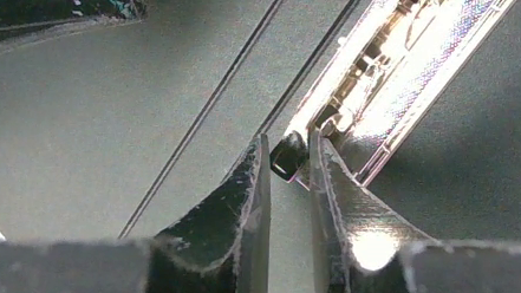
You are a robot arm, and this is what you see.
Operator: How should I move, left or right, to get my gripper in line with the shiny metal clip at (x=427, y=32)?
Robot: right
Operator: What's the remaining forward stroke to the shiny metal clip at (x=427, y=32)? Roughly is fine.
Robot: around 2 cm
